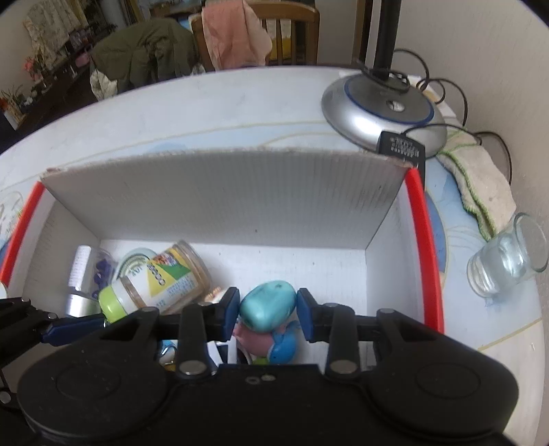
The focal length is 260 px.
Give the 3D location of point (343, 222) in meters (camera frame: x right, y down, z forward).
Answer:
(0.054, -0.010, 0.181)

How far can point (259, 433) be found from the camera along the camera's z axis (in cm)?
3.8

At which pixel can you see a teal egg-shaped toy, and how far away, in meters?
(267, 305), 0.130 meters

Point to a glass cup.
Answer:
(507, 257)

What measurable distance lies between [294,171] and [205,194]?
0.064 metres

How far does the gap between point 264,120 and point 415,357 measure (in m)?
0.318

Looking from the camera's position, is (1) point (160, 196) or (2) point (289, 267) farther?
(2) point (289, 267)

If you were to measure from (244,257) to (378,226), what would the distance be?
11.5 cm

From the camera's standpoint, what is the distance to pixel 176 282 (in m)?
0.166

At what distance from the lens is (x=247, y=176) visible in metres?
0.150

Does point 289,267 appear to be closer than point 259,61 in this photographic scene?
Yes

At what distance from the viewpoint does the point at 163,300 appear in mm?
160

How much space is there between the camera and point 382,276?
16.6 cm

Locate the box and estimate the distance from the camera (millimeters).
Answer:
(219,192), 164 millimeters

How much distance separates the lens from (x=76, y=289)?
174mm

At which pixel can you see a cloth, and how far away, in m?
(480, 185), 0.225 m

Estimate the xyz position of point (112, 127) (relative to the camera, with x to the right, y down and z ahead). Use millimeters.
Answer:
(-265, -182, 346)

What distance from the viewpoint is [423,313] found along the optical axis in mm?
96

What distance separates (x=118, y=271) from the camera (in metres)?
0.206

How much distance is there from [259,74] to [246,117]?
5.17 inches

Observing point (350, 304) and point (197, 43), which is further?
point (197, 43)
